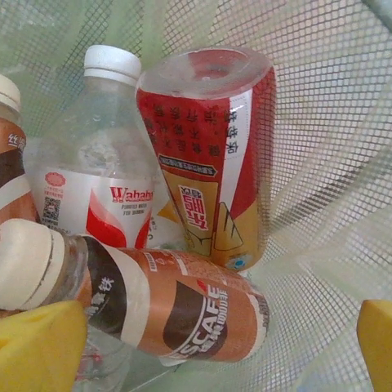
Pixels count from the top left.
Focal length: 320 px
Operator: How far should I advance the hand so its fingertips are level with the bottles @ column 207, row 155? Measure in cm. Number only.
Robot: 8.4
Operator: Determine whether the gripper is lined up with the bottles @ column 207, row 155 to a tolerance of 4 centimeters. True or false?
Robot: True
